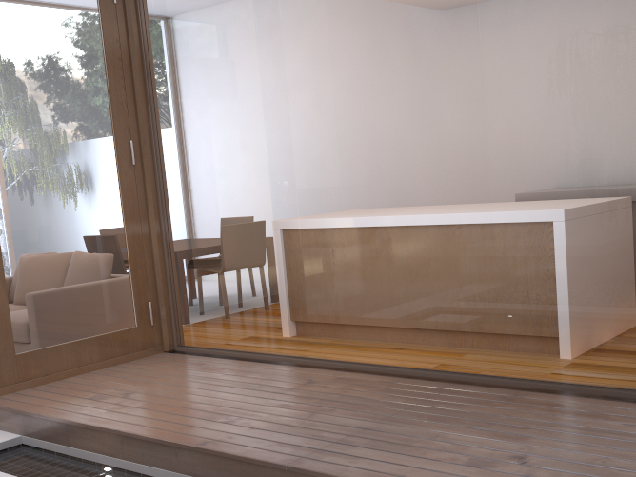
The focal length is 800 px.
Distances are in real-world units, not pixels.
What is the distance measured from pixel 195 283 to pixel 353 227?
1.39 meters

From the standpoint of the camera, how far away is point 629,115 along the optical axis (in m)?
3.03

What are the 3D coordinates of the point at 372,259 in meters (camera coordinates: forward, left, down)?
(4.11, -0.29, 0.11)

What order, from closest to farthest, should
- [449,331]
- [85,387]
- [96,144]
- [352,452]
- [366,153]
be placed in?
[352,452] → [449,331] → [366,153] → [85,387] → [96,144]

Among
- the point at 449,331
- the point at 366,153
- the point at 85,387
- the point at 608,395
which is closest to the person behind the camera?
the point at 608,395

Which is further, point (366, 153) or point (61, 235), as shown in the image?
point (61, 235)

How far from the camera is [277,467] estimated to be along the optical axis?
3.00 metres

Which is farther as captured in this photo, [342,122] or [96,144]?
[96,144]

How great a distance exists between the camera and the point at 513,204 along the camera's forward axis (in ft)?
11.4

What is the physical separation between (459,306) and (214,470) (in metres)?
1.29

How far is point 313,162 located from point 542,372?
66.1 inches

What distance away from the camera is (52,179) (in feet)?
16.2

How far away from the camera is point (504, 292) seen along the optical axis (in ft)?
11.7

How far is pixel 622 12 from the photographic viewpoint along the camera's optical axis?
3007 mm

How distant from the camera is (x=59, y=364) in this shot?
494 centimetres

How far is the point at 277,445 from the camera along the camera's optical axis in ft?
10.5

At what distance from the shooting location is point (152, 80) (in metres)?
5.23

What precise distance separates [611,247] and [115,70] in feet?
10.8

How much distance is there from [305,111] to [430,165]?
2.86 feet

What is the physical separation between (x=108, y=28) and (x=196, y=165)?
97 cm

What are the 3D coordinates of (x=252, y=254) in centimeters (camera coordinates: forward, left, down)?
(477, 35, 9)

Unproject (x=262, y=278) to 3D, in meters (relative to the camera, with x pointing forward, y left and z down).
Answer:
(4.74, 0.29, 0.23)

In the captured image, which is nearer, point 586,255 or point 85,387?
point 586,255
